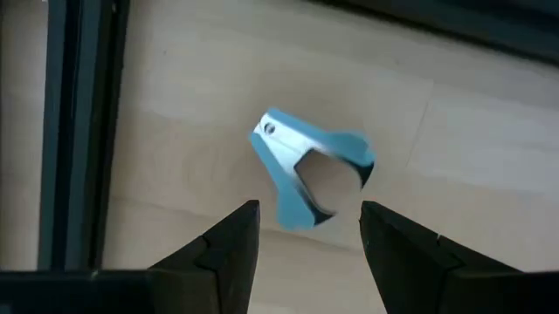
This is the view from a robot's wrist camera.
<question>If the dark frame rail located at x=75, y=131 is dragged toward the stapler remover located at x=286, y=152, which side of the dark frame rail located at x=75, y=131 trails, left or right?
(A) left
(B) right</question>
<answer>A</answer>
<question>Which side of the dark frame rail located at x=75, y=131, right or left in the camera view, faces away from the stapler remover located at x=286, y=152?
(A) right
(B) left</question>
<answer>B</answer>
